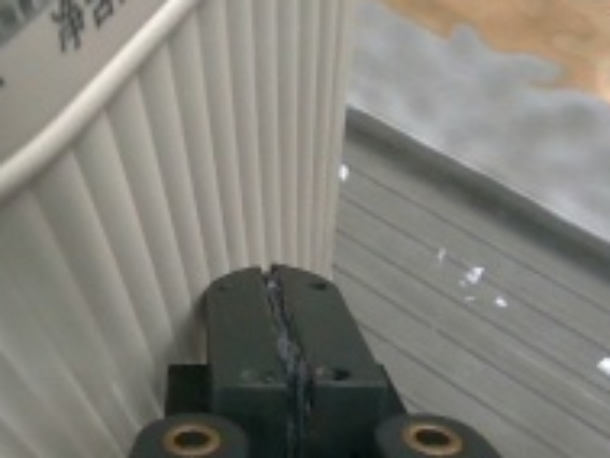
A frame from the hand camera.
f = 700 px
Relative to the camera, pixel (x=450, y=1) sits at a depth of 176 millimetres.
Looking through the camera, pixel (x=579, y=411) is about 172 millimetres away.
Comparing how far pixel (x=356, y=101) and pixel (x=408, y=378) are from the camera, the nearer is pixel (x=408, y=378).
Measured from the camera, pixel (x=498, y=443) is 166 millimetres away.
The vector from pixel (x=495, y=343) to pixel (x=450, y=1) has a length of 83 millimetres.
